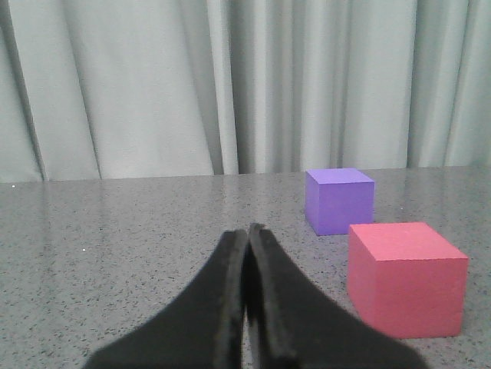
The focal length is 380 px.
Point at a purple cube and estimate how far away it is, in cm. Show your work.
Location: (339, 200)
Edges: (305, 202), (374, 202)
Size in the image = 374 - 305 = 69 px
Physical size ≈ 8.0 cm
Depth = focal length * physical size / size in the image = 380 * 8.0 / 69 = 44.1 cm
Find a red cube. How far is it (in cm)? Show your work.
Location: (407, 280)
Edges: (347, 280), (466, 280)
Size in the image = 466 - 347 = 119 px
Physical size ≈ 8.4 cm
Depth = focal length * physical size / size in the image = 380 * 8.4 / 119 = 26.8 cm
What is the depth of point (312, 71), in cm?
64.8
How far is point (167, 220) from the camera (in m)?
0.47
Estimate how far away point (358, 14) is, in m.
0.64
